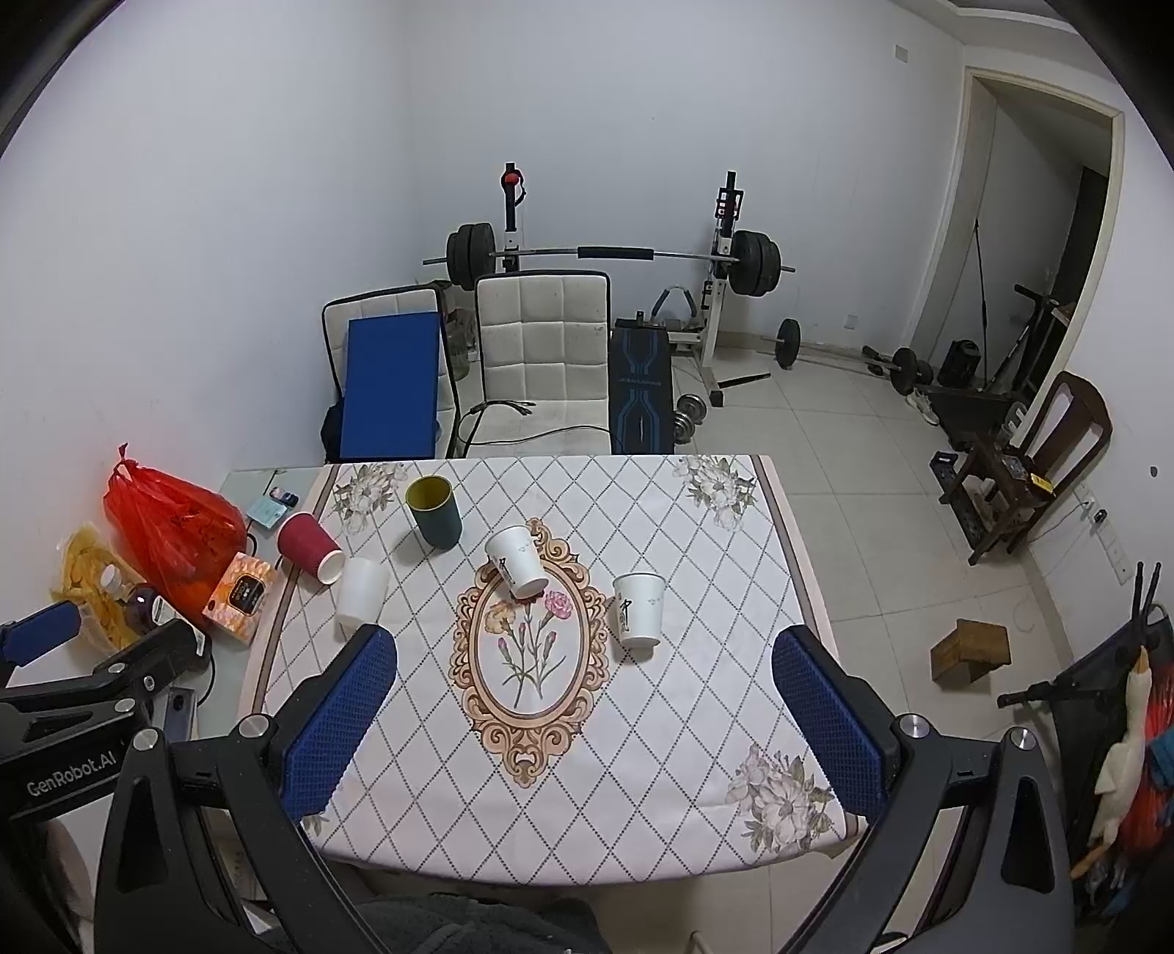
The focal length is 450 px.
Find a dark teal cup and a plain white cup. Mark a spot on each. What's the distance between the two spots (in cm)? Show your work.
Dark teal cup: at (430, 498), depth ≈ 68.2 cm
Plain white cup: at (511, 551), depth ≈ 63.1 cm
Gap in the image plane ≈ 15.7 cm
Depth gap = 68.2 − 63.1 = 5.1 cm
Distance = √(gap in the image plane² + depth gap²) = √(15.7² + 5.1²) = 16.5 cm
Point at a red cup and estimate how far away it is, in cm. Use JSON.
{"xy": [303, 541], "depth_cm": 62.3}
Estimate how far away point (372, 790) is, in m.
0.448
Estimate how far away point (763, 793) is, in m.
0.451
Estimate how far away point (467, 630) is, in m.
0.614
